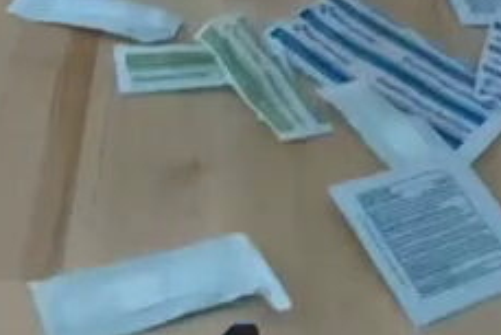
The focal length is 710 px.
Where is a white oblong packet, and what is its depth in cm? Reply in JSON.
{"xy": [154, 292], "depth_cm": 18.6}
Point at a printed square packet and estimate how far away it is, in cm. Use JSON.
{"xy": [438, 241], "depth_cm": 20.7}
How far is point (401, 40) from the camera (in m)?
0.270
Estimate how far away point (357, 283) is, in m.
0.196
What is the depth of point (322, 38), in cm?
26.3
